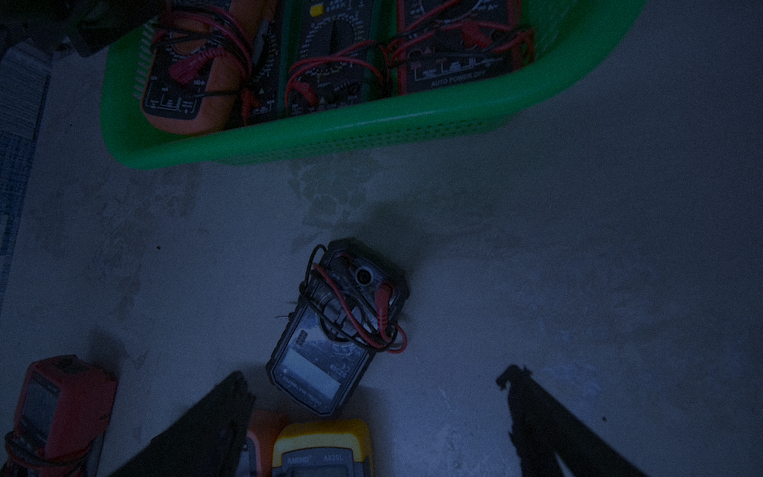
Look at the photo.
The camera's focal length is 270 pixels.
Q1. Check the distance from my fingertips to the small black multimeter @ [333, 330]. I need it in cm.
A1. 10

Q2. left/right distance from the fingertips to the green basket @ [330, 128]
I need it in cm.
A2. left 3

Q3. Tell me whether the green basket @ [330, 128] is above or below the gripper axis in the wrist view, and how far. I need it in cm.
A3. up 7

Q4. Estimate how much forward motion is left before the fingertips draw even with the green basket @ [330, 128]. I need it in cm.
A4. 10

